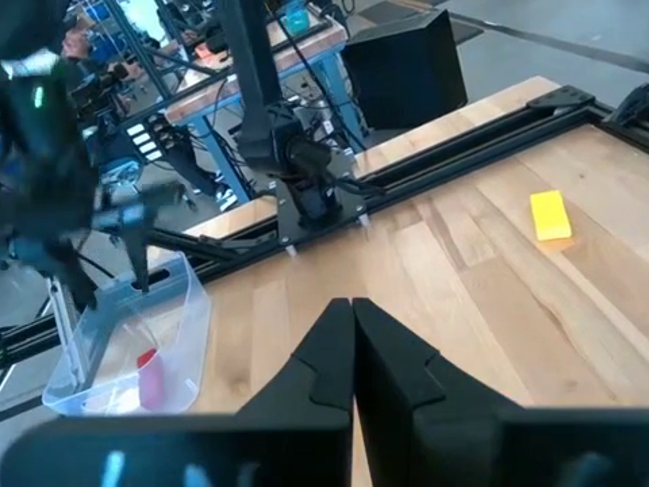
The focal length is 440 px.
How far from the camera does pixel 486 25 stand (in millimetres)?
3615

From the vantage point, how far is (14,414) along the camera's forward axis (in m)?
1.973

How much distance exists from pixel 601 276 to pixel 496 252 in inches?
3.79

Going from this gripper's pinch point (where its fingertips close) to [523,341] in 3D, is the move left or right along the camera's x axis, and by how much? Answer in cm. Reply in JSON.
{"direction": "right", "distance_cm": 15.6}

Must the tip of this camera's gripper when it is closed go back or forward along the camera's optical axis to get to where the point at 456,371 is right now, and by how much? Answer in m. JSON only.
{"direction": "back", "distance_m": 0.041}

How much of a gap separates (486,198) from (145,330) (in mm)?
474

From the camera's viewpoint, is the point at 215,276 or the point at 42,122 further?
the point at 215,276

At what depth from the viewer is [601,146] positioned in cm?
51.5

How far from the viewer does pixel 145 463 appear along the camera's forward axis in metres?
0.034

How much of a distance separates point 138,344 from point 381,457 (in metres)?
0.569

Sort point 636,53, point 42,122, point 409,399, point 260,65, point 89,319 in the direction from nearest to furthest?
point 409,399
point 42,122
point 260,65
point 89,319
point 636,53

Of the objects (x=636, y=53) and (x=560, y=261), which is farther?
(x=636, y=53)

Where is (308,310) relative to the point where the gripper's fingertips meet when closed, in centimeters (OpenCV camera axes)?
(-2.6, 5.8, 38.7)

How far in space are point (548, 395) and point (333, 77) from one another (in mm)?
1793

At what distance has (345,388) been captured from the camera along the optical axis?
63 mm

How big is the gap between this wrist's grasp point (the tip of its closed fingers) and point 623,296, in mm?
345

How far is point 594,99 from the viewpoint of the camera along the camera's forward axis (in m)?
0.560

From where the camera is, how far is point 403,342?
79 mm

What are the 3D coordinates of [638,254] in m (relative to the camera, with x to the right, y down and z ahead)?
(0.273, 0.010, 0.384)

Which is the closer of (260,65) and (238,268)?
(260,65)

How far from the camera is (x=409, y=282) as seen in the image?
470 millimetres

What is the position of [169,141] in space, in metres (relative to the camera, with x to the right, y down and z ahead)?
(-0.660, -0.435, 1.842)

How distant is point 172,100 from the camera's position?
1.782m

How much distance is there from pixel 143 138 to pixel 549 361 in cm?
181.9

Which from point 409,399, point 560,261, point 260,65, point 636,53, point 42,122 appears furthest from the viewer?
point 636,53

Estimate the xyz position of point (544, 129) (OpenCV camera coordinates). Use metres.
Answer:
(0.281, -0.146, 0.563)

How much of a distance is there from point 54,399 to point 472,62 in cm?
334.6
